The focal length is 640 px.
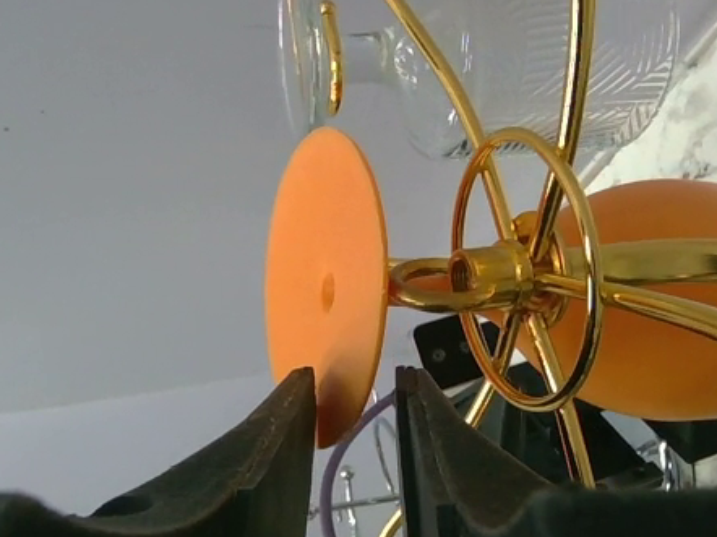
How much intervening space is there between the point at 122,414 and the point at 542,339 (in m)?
0.907

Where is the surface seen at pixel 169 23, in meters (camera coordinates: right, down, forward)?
(-0.115, -0.150, 0.401)

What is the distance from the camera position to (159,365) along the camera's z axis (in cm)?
87.2

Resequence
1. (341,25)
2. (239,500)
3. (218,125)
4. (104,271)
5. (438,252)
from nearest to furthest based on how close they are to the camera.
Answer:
(239,500) → (341,25) → (218,125) → (104,271) → (438,252)

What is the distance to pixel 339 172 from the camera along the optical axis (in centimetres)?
14.3

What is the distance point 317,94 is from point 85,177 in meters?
0.376

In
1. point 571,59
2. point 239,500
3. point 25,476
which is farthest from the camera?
point 25,476

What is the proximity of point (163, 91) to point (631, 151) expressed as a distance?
0.391 meters

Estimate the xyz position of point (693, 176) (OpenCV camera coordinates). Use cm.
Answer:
(26.2, -7.2, 48.8)

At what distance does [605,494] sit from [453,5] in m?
0.177

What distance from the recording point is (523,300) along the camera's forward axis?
127mm

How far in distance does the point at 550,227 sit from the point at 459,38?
8.4 cm

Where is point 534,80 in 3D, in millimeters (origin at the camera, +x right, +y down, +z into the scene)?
(52, -55, 187)

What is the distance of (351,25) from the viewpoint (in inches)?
16.75

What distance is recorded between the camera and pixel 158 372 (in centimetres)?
89.3

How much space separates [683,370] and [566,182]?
0.319 feet

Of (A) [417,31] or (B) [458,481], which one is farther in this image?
(A) [417,31]

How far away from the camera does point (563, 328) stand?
134mm

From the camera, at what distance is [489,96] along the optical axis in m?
0.186

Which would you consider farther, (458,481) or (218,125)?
(218,125)

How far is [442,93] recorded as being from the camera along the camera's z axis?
0.622 ft

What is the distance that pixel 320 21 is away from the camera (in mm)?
183
